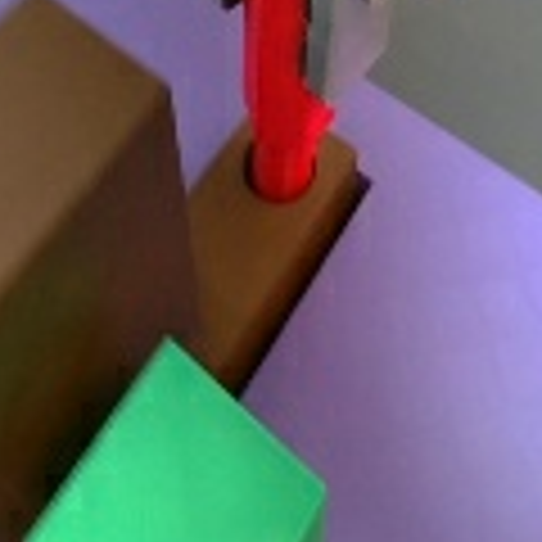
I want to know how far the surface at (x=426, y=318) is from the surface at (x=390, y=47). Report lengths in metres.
0.138 metres
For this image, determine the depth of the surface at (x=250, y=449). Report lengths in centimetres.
10.4 centimetres
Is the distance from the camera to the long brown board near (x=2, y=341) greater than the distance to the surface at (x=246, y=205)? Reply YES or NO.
NO
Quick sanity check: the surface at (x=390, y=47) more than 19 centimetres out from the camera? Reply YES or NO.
YES
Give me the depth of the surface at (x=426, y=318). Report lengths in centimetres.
17.4 centimetres
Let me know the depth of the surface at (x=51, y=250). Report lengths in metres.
0.089 metres
